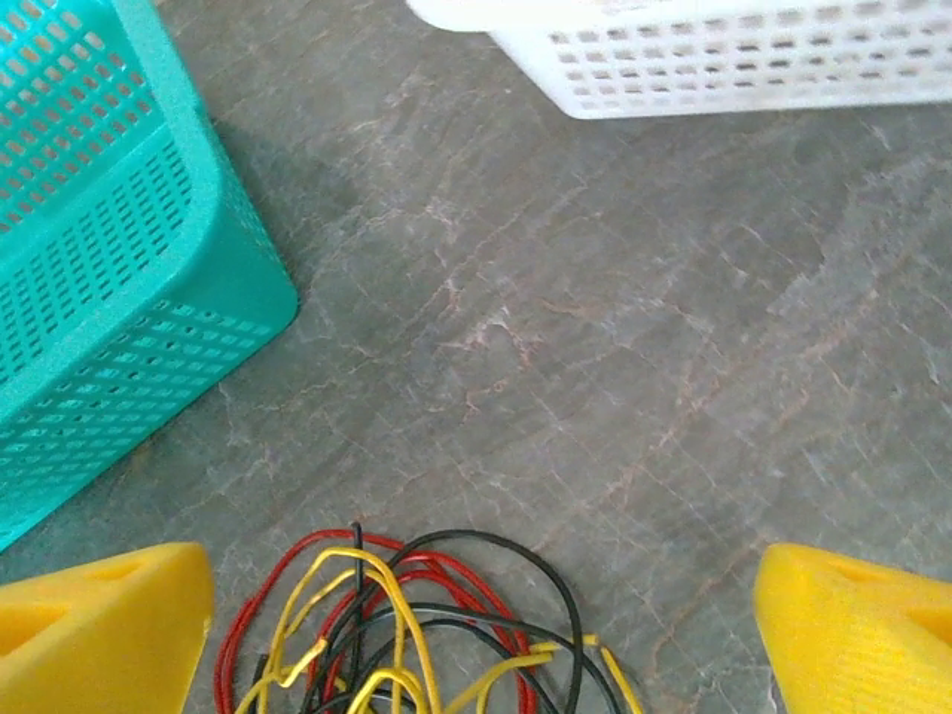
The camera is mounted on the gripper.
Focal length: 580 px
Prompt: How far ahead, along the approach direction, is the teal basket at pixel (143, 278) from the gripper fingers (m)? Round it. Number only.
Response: 0.12

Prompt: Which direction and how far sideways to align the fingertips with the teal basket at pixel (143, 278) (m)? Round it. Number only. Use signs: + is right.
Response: -0.12

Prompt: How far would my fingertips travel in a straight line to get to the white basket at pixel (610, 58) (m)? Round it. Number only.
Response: 0.19

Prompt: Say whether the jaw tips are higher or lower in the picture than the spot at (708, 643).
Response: higher

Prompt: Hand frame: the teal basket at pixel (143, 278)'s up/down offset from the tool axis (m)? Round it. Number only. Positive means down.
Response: -0.01

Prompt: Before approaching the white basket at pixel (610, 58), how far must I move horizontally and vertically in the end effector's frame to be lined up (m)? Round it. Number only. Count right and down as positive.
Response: 0.05, -0.08

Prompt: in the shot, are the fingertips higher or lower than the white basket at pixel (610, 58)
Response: lower

